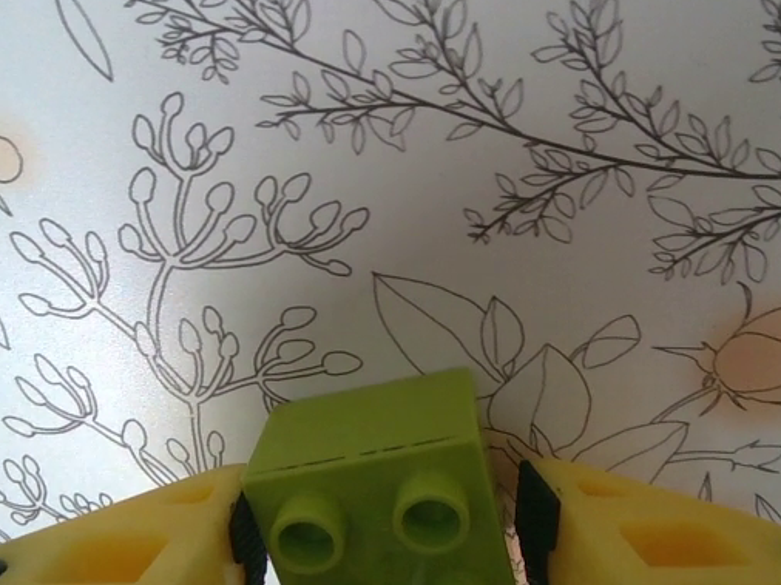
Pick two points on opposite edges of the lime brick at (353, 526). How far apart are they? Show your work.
Physical span ≈ 3.0 cm
Edge pixels: (266, 546), (493, 496)
Apparent span = sqrt((493 - 266)^2 + (546 - 496)^2) = 232 px
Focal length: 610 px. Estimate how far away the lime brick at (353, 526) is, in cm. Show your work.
Depth = focal length * physical span / apparent span = 610 * 3.0 / 232 = 7.9 cm
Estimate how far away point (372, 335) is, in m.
0.09
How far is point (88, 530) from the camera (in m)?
0.07
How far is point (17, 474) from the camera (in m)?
0.10
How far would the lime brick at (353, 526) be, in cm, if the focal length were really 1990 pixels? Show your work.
Depth = focal length * physical span / apparent span = 1990 * 3.0 / 232 = 25.7 cm
